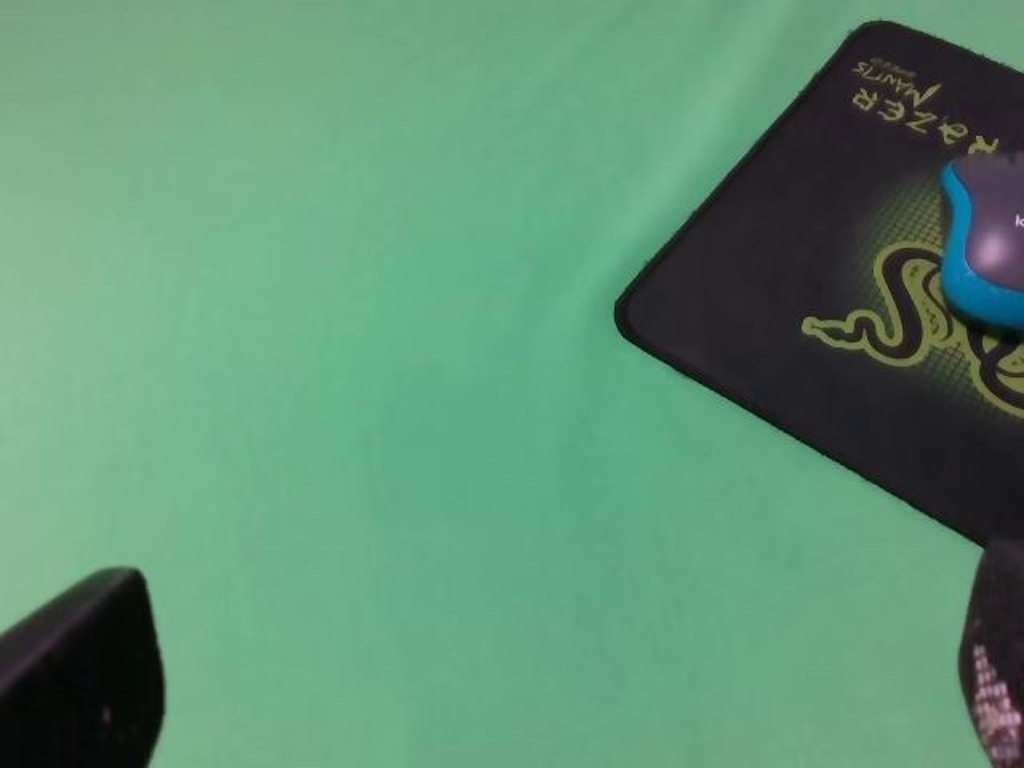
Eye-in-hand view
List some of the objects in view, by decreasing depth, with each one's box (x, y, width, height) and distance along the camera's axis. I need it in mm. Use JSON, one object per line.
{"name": "black mouse pad", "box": [616, 22, 408, 520], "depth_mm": 432}
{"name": "blue computer mouse", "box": [941, 154, 83, 176], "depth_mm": 401}

